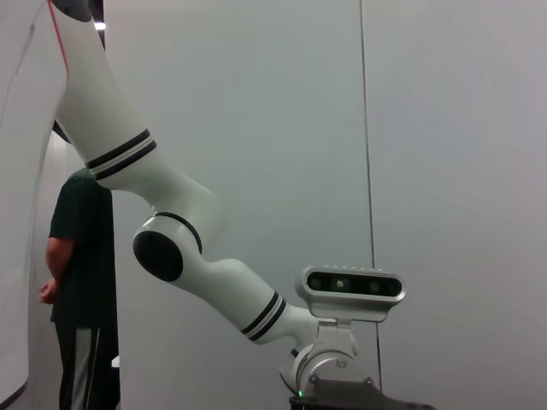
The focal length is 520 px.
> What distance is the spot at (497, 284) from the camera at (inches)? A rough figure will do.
32 inches.
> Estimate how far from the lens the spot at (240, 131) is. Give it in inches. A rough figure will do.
33 inches.
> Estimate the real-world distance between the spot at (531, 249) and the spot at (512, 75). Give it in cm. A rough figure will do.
28 centimetres.
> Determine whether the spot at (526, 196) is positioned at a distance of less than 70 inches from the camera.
Yes.
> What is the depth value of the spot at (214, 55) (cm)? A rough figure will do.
83 centimetres.
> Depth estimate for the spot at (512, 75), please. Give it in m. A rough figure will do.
0.83 metres.
